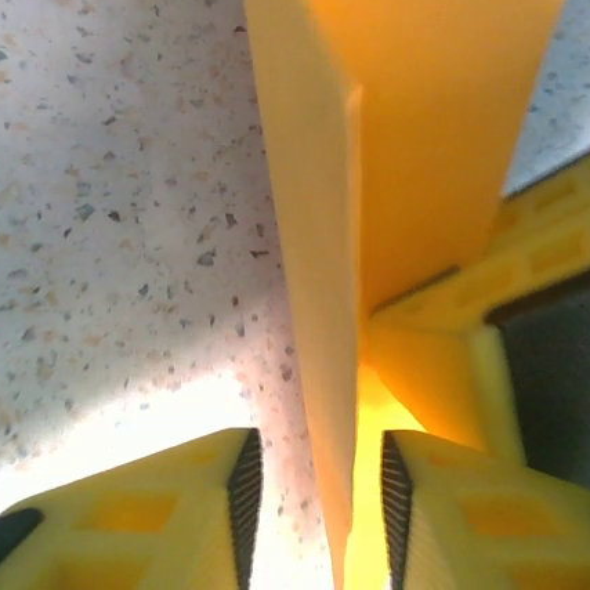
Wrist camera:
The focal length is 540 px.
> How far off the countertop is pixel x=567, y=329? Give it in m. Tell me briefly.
It's 0.071 m up.
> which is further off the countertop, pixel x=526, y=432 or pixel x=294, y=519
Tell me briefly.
It's pixel x=526, y=432.
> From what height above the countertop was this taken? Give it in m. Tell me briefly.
The camera is at 0.117 m.
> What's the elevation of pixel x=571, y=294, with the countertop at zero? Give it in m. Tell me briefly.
It's 0.072 m up.
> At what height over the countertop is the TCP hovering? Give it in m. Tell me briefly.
The tips are 0.038 m up.
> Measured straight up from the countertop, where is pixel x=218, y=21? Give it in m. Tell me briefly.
Its height is 0.000 m.
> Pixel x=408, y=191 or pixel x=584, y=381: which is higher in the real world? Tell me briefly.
Pixel x=584, y=381 is higher.
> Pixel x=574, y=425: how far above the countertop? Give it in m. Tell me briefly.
It's 0.070 m up.
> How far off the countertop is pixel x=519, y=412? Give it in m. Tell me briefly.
Its height is 0.065 m.
